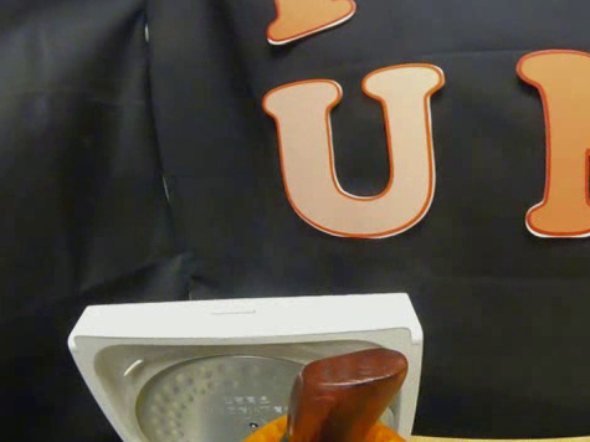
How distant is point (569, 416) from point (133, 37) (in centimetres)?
127.3

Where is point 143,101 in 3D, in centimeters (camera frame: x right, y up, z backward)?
(-34.1, 30.6, -80.8)

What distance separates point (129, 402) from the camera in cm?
23.7

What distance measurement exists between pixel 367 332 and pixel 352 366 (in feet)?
0.36

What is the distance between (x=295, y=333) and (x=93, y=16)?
0.87 m

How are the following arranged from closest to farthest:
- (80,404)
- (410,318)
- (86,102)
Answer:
(410,318), (80,404), (86,102)

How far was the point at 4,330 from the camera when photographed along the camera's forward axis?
1.527ft

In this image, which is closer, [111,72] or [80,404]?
[80,404]

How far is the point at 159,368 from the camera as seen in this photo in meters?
0.22

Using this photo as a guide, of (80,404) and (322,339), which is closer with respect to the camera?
(322,339)

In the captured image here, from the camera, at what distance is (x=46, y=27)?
0.57 m

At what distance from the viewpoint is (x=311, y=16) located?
64.1 cm

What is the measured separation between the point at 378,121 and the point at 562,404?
2.134ft

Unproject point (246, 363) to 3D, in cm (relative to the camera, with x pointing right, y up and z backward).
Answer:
(-2.9, -9.4, -21.9)

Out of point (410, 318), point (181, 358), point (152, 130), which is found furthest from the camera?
point (152, 130)

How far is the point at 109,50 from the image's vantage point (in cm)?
71.8

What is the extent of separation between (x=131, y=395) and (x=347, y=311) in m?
0.17

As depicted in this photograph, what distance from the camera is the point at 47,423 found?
19.31 inches

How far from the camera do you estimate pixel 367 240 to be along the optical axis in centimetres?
66.2

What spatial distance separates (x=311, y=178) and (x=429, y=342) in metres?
0.39

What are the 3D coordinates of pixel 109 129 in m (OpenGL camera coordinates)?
(-0.371, 0.209, -0.716)

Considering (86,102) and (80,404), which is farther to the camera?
(86,102)

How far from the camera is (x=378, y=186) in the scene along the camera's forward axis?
0.64 metres
